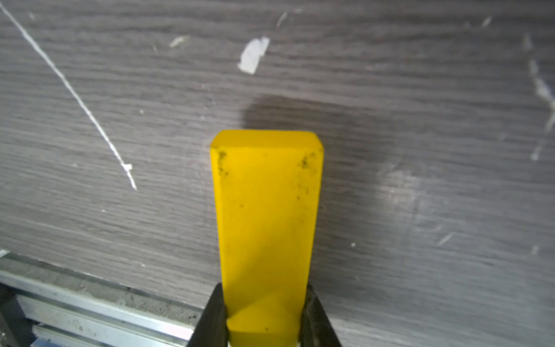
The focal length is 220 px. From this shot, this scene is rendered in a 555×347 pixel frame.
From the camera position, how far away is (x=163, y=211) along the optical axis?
0.095 meters

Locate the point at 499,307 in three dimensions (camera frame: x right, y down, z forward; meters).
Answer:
(0.079, 0.045, 0.080)

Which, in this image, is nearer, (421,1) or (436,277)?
(421,1)

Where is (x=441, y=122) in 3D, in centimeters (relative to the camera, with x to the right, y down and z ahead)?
(4.6, -1.3, 6.1)

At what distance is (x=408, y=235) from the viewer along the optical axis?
76mm

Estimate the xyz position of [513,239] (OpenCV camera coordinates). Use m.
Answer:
(0.074, 0.019, 0.070)

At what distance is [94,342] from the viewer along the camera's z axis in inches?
6.00

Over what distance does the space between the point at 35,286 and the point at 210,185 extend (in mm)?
154

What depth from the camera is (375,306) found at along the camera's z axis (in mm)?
91

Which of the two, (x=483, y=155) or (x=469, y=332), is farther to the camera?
(x=469, y=332)

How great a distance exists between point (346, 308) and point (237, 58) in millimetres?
100

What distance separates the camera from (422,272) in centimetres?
8.1

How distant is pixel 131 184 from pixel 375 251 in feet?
0.336

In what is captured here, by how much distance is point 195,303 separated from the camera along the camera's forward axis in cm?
11.5

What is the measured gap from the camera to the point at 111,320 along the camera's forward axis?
13.7 centimetres

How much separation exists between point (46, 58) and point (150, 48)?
45 mm

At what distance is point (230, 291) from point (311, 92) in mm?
67

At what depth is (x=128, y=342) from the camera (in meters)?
0.139

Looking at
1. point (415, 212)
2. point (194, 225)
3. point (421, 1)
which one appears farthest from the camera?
point (194, 225)

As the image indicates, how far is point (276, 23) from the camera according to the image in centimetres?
6.0

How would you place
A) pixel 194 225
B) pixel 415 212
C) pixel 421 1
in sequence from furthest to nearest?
pixel 194 225 → pixel 415 212 → pixel 421 1

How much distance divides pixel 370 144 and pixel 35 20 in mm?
120

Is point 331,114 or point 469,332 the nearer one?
point 331,114
